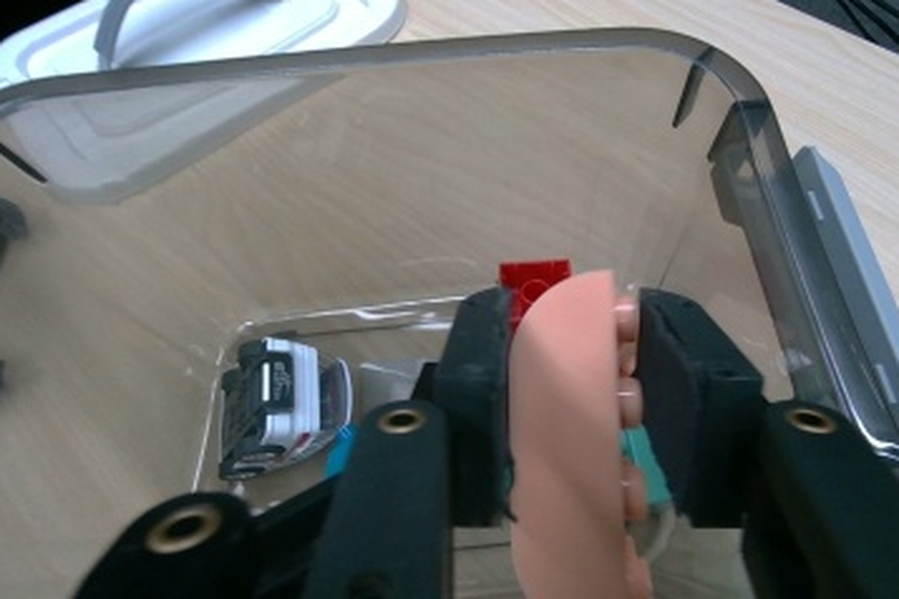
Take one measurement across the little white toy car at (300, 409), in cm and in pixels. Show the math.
Actual size ≈ 5.4 cm
Endpoints: (221, 408), (350, 411)
Apparent size = sqrt((350 - 221)^2 + (411 - 408)^2) = 129 px
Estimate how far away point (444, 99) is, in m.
0.178
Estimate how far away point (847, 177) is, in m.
0.295
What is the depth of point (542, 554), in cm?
8.9
